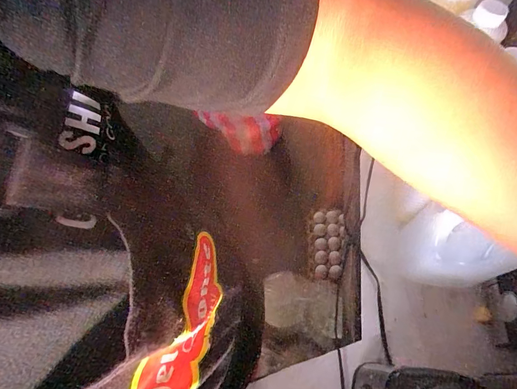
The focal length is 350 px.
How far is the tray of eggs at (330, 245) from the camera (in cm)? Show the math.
Opposite edges: (327, 209), (327, 280)
True size ≈ 24.4 cm
Size in pixels = 280 - 209 = 71 px
Distance from the camera = focal length × true size / size in pixels = 350 × 24.4 / 71 = 120.3 cm
